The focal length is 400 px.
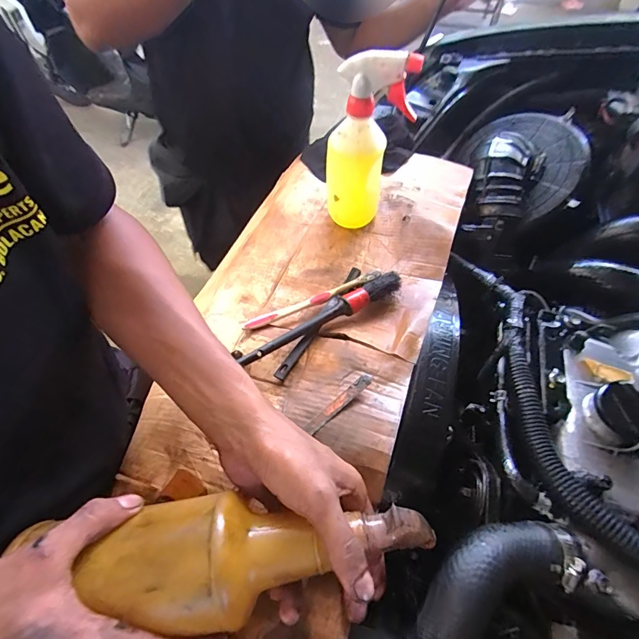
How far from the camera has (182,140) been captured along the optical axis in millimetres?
953

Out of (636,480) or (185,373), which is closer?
(185,373)

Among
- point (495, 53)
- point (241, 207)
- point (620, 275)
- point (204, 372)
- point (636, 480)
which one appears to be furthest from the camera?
point (241, 207)

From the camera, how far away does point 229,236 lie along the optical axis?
3.517ft

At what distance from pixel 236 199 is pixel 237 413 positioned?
0.83m

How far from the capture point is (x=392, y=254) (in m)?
0.54

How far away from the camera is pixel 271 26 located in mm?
701

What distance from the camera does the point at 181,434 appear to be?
40.5cm

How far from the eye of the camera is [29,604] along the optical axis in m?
0.23

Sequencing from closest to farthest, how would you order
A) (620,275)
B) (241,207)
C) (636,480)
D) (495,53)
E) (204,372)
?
(204,372) → (636,480) → (620,275) → (495,53) → (241,207)

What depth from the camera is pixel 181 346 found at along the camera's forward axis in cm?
32.4

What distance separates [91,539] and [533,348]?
47.2cm

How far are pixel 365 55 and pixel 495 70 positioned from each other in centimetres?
54.1

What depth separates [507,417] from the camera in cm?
44.1

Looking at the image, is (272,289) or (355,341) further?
(272,289)

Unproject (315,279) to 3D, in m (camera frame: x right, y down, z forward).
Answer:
(-0.005, -0.052, 0.516)

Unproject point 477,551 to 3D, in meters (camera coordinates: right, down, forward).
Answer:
(0.127, 0.186, 0.319)

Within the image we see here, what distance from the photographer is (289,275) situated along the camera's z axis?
527 millimetres

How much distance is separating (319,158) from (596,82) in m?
0.59

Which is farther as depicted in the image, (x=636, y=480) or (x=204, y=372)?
(x=636, y=480)

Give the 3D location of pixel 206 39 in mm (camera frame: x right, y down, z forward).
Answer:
(-198, -492, 699)

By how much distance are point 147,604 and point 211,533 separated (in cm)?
5.1

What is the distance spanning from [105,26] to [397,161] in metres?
0.57
